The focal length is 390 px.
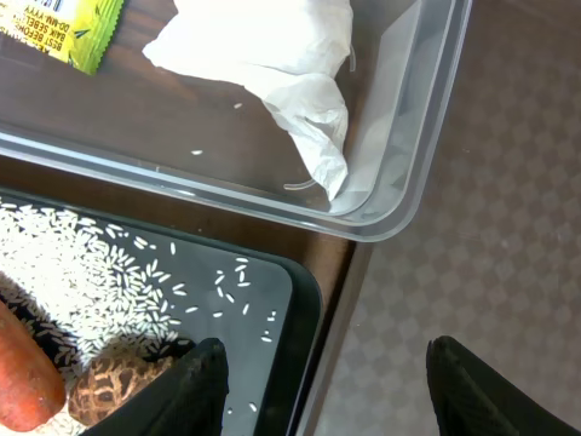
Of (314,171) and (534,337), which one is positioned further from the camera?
(534,337)

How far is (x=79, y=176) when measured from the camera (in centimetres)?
21.9

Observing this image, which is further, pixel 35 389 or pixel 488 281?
pixel 488 281

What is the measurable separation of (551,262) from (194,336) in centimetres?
23.1

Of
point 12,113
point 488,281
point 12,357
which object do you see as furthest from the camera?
point 488,281

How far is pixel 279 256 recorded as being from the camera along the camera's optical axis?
0.23m

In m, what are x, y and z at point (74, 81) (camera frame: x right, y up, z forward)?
(-0.112, 0.071, 0.215)

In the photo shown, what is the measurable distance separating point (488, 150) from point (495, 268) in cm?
7.6

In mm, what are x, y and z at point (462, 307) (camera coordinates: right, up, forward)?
(110, -57, 241)

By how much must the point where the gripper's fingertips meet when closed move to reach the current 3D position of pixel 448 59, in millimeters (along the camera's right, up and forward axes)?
(51, 94, 49)

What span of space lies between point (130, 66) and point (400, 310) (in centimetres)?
20.6

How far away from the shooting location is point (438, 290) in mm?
239

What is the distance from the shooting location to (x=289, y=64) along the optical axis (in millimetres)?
206

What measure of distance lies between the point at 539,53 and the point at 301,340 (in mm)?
237

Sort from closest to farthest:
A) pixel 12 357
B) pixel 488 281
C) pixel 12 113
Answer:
pixel 12 357, pixel 12 113, pixel 488 281

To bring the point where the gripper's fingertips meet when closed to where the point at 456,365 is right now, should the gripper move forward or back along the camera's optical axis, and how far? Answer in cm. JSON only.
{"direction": "back", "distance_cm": 2.1}

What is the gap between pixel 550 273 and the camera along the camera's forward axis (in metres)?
0.25

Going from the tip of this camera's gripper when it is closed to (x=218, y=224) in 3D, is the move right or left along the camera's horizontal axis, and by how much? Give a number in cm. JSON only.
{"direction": "left", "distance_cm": 4.8}

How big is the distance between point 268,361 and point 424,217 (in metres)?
0.13

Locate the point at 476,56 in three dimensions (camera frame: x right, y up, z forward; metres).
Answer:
(0.117, 0.102, 0.236)

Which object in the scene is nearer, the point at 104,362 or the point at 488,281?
the point at 104,362

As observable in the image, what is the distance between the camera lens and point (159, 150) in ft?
0.72

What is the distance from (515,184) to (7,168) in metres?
0.29

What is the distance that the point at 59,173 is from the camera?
218mm

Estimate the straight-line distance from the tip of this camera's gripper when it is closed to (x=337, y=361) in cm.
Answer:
15.0

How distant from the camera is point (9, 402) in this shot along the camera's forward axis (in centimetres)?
19.0

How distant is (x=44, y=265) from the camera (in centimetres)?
21.5
